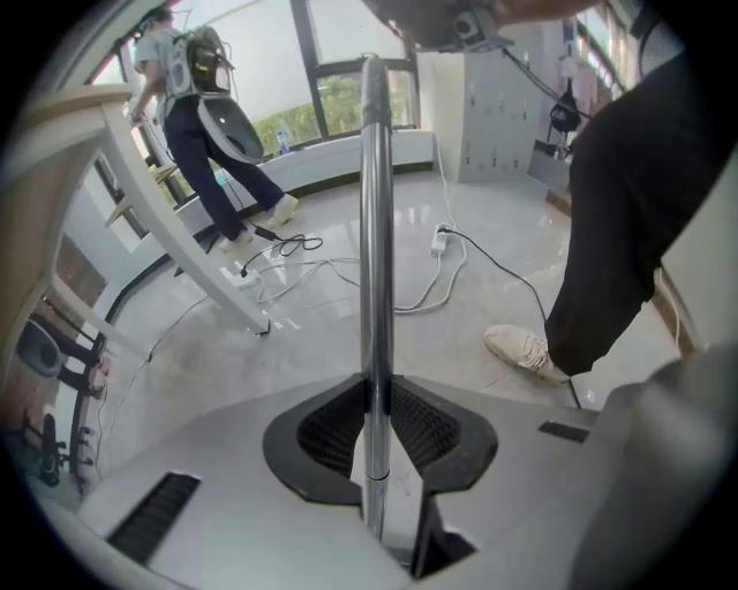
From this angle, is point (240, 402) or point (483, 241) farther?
point (483, 241)

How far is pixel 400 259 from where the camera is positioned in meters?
0.649

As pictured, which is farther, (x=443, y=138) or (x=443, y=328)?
(x=443, y=138)

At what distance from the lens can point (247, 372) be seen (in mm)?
444

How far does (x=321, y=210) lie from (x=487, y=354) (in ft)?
3.840

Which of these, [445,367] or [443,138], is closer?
[445,367]

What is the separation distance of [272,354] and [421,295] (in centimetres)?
49.6

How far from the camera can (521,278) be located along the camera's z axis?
0.511 metres

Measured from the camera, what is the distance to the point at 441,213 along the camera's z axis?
83.6 cm

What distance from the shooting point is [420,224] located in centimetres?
79.1

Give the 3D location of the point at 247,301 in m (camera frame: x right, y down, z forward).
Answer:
(-0.368, 0.018, 0.453)

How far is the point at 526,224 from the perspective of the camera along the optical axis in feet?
2.334

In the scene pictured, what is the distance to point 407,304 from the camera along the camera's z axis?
52.2cm

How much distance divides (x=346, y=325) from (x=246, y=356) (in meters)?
0.352

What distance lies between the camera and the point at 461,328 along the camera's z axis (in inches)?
17.54

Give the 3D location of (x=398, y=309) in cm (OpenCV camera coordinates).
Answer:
(8.1, 4.3, 51.6)

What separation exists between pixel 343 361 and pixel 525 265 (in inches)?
29.10
